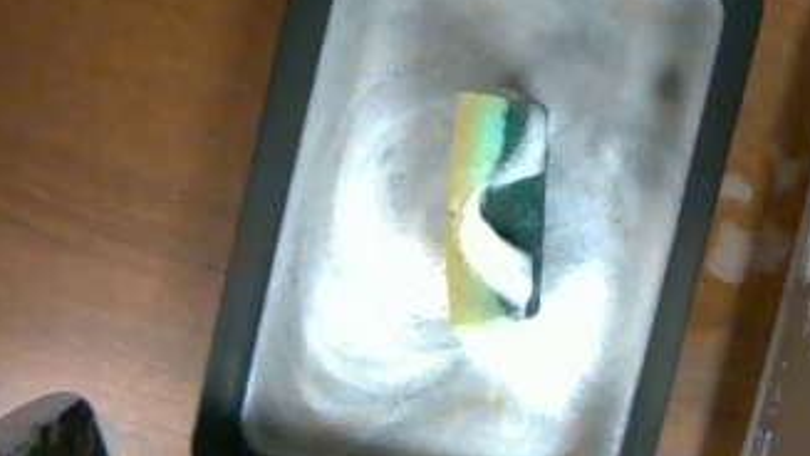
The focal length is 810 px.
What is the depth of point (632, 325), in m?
0.36
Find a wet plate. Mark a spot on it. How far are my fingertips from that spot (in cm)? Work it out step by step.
Where the fingertips would meet: at (499, 440), depth ~ 9.5 cm
Wet plate: at (437, 427), depth ~ 36.3 cm
Forward = object depth - fingertip depth = 36.3 - 9.5 = 26.8 cm
Right of the fingertips ~ -3.1 cm
Down from the fingertips ~ 8.9 cm
Total distance = sqrt(forward**2 + right**2 + down**2) = sqrt(26.8**2 + (-3.1)**2 + 8.9**2) = 28.4 cm
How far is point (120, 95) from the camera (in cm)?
37.5
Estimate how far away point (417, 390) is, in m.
0.36
